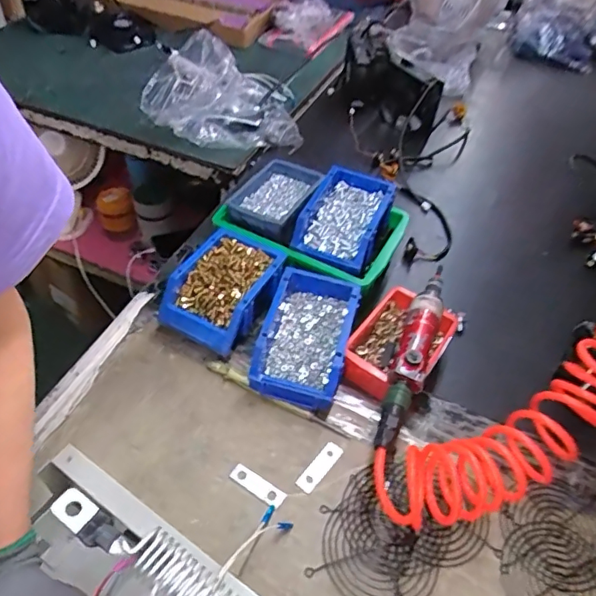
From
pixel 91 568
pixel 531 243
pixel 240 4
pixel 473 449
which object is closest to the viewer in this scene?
pixel 91 568

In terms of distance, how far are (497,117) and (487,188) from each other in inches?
12.67

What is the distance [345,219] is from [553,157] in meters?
0.526

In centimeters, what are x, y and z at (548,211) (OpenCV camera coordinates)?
(44.7, -15.5, 92.1)

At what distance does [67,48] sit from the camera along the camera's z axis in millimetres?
1199

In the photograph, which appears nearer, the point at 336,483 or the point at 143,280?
the point at 336,483

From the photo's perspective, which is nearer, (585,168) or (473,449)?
(473,449)

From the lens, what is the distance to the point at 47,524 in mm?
481

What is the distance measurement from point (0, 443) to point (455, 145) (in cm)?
92.6

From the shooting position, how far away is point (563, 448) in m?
0.572

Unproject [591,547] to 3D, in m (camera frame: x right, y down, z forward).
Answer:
(0.305, 0.259, 0.536)

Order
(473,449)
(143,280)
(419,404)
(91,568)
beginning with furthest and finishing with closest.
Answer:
(143,280) > (419,404) > (473,449) > (91,568)

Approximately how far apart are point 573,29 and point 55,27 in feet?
4.335

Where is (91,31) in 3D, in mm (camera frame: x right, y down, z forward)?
(-488, -630, 1217)

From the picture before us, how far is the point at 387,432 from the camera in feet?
1.671

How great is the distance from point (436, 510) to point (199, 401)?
288mm

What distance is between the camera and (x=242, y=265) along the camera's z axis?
0.663 metres

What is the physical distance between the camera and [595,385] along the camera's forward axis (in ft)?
1.886

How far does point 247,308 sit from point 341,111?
685 millimetres

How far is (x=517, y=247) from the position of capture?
2.928 feet

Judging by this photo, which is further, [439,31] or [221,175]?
[439,31]

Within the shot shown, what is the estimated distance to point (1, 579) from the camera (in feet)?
1.334

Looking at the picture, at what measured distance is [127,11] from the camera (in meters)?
1.226
